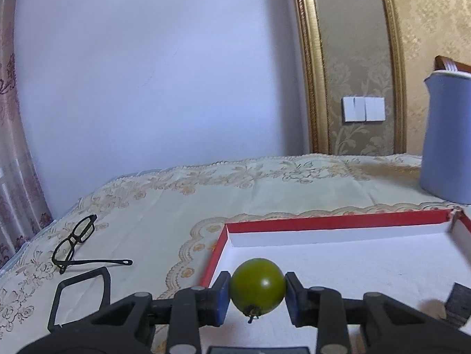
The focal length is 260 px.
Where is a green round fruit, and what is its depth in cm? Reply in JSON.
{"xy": [257, 283], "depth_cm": 12.8}
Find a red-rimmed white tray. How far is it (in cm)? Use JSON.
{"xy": [411, 257], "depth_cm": 26.2}
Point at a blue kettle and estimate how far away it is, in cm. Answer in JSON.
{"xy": [457, 169], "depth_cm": 34.1}
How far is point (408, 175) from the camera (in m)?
0.484
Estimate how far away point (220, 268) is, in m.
0.279
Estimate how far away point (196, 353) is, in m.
0.060
